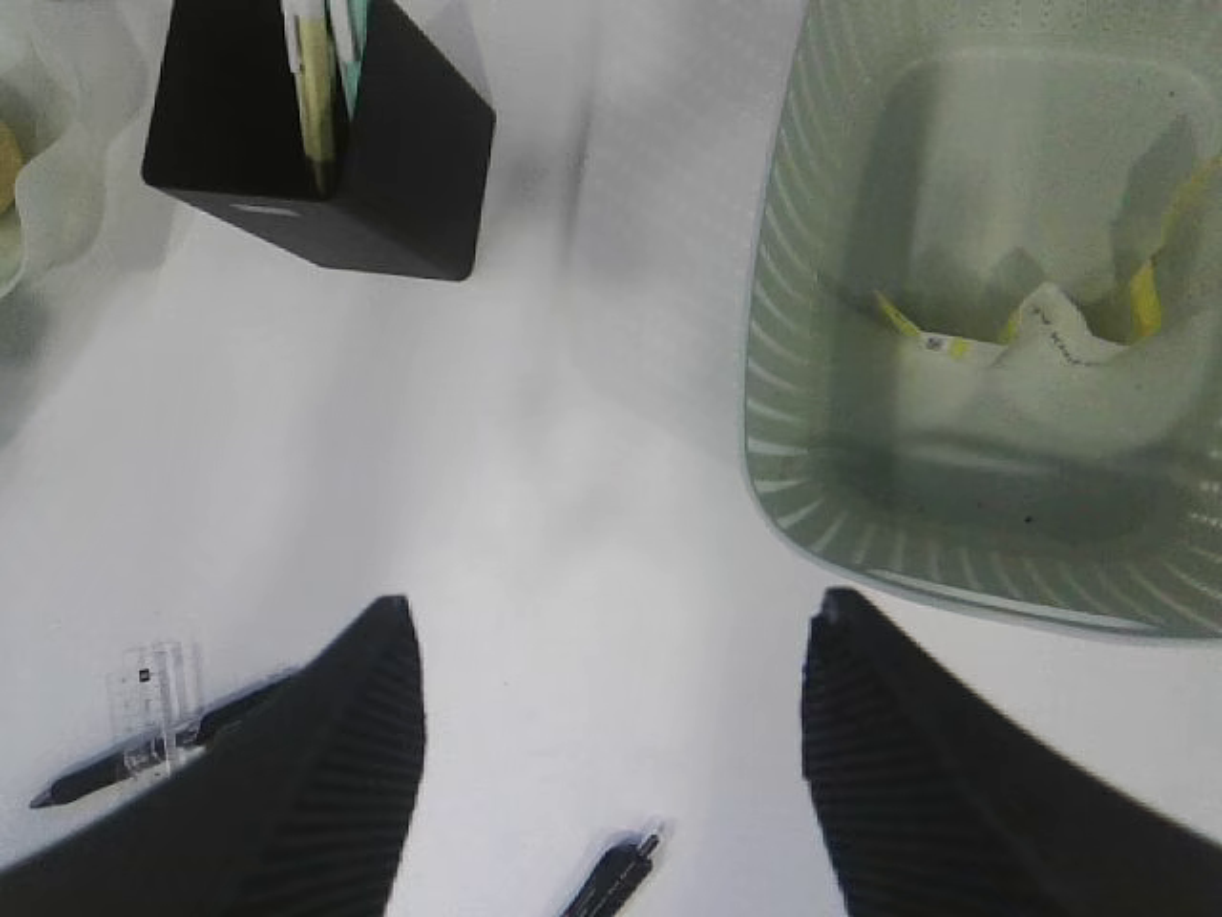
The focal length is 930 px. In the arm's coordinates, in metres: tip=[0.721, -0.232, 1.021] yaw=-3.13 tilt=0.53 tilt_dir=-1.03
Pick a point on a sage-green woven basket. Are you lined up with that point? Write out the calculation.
Sage-green woven basket: pixel (841, 535)
Spot straight below the gripper: (772, 507)
Gap right in the image ≈ 0.025 m
Gap up in the image ≈ -0.005 m
Image right, in the arm's axes = (cos(yaw), sin(yaw)) = (cos(-3.13), sin(-3.13)) = (-1.000, -0.012)
Image up, in the arm's axes = (-sin(yaw), cos(yaw)) = (0.012, -1.000)
Move = gap right · image right + gap up · image up = 0.025 · (-1.000, -0.012) + (-0.005) · (0.012, -1.000) = (-0.025, 0.005) m
Goal = tip + move = (0.721, -0.232) + (-0.025, 0.005) = (0.696, -0.227) m
Distance to move = √((-0.025)² + 0.005²) = 0.025 m
Lined up (within 0.02 m)? 0.025 ≥ 0.02, so no
